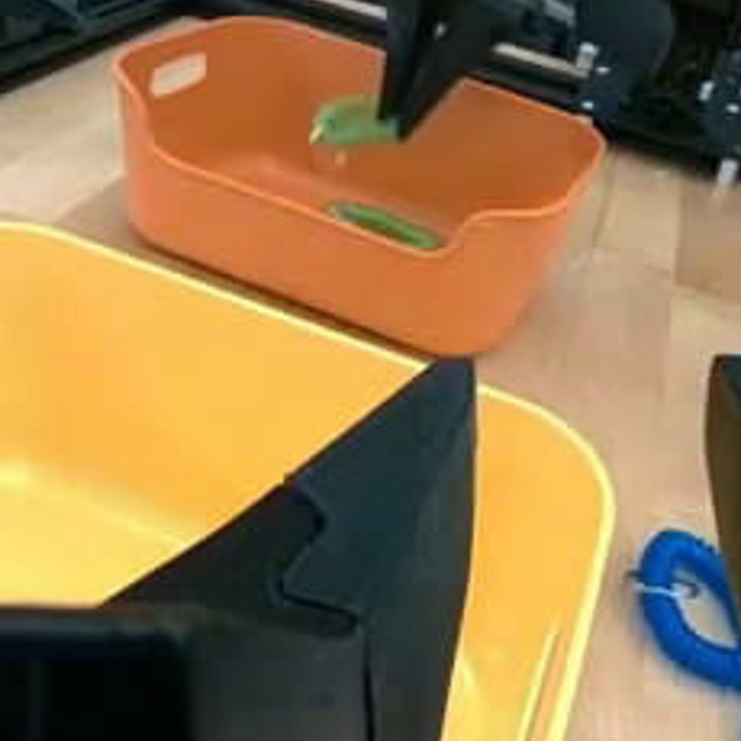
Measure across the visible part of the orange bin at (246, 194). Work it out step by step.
Actual span: about 19.0 cm
Edge pixels: (123, 99), (551, 252)
Apparent span = sqrt((551 - 123)^2 + (252 - 99)^2) = 455 px
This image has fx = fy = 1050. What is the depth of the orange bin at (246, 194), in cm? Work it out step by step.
Distance from the camera = focal length * actual span / apparent span = 1050 * 19.0 / 455 = 43.8 cm
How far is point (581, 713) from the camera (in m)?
0.291
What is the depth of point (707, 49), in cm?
71.5
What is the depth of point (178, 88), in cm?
51.9
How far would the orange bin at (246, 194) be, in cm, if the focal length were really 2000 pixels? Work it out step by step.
Distance from the camera = focal length * actual span / apparent span = 2000 * 19.0 / 455 = 83.5 cm
